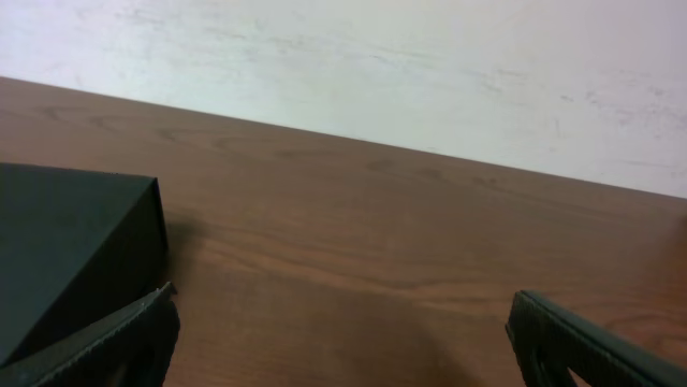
Would you need to slide right to line up with the box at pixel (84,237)? No
How far does the TCP still need to travel forward to reach the level of the box? Approximately 11.8 cm
